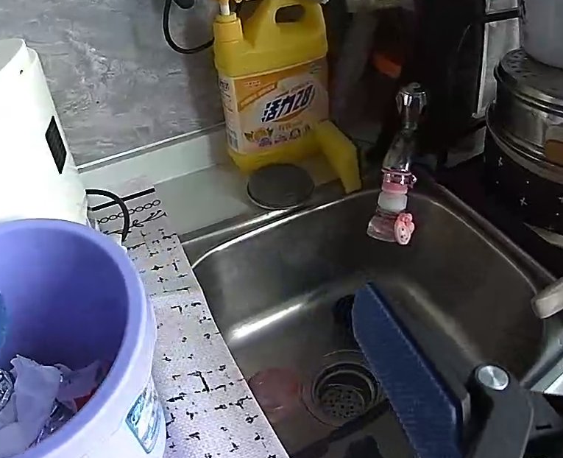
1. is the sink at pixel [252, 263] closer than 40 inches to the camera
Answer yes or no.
yes
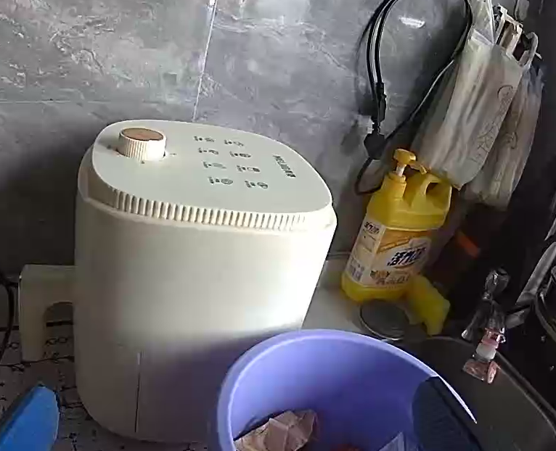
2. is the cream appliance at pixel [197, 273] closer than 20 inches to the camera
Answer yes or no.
yes
